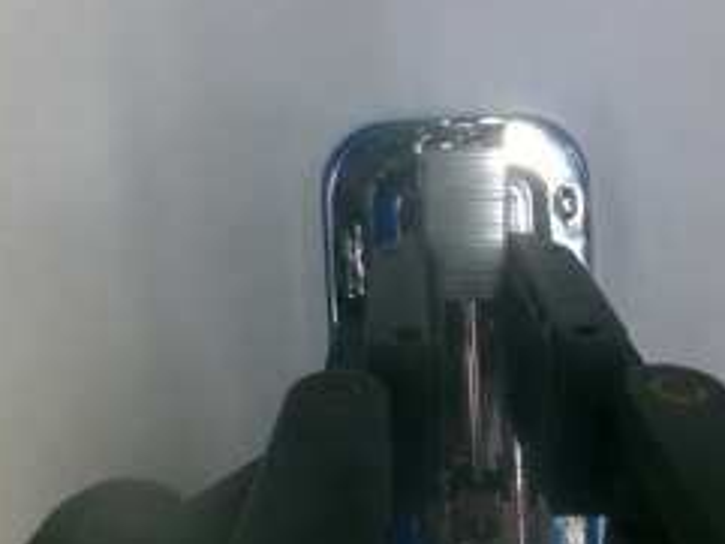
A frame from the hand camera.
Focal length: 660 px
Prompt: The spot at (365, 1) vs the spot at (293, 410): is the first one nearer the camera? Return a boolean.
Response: False

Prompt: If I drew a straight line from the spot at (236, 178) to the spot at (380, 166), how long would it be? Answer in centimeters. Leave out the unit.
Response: 3.8

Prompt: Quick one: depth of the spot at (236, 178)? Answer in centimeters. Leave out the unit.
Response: 15.1

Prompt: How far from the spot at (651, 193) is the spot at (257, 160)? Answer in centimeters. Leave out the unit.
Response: 9.0

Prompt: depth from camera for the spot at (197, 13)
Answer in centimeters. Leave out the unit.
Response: 15.1

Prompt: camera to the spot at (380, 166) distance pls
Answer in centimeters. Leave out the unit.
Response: 13.2

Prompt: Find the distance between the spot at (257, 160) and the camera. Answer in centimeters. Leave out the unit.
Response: 15.1

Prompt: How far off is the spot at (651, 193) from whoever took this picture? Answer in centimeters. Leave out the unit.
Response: 14.3

